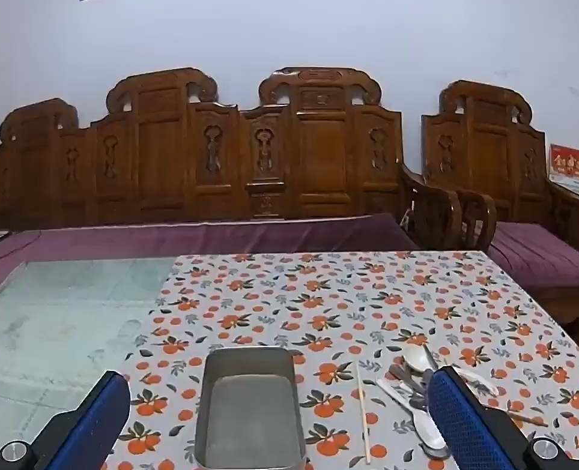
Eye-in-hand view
Estimate the distance between the camera and pixel <294, 83>. Report lengths in meters. Leave out the unit.
Answer: 1.49
Work out how far pixel <214, 107> is from the camera's viewpoint. Report lengths in meters. Leave out the unit.
Answer: 1.52
Camera-to-pixel <520, 62> range? Report lengths in meters. Leave out the unit.
Answer: 1.44
From the camera's point of view, is pixel <173, 95> or pixel <545, 306> farther away?
Answer: pixel <173, 95>
